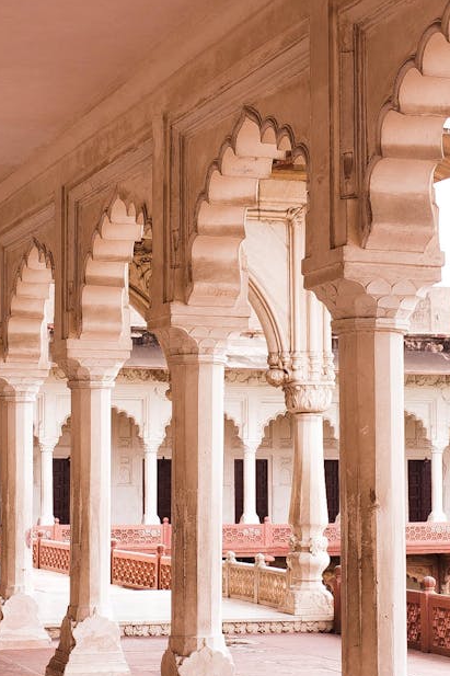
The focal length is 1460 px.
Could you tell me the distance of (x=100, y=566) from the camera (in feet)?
33.7

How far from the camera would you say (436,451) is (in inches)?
1180

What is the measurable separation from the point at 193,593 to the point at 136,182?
2.62m

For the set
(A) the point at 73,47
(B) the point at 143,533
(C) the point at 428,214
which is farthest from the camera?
(B) the point at 143,533

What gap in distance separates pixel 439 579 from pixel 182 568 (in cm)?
1954

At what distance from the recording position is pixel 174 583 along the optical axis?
333 inches

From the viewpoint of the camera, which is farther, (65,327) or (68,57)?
(65,327)

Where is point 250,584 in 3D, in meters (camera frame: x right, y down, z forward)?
(0.28, 2.70, 15.95)

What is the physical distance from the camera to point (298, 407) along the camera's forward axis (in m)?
14.9

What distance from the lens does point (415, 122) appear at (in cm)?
613

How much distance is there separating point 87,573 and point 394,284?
15.1 feet

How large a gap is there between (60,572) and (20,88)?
12.8 m

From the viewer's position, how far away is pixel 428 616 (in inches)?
492

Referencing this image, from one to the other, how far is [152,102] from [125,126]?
555 mm

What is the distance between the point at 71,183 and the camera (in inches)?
407

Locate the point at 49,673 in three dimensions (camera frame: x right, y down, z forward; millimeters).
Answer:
(-1238, 2367, 10275)

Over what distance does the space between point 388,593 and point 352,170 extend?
1845 millimetres

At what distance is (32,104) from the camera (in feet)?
31.4

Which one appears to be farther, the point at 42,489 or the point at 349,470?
the point at 42,489

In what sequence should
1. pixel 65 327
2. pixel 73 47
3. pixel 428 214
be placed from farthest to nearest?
pixel 65 327
pixel 73 47
pixel 428 214

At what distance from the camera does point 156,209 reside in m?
8.60

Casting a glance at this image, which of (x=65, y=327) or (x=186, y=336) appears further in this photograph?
(x=65, y=327)

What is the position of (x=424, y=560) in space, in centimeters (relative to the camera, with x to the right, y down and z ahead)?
(374, 417, 2734)
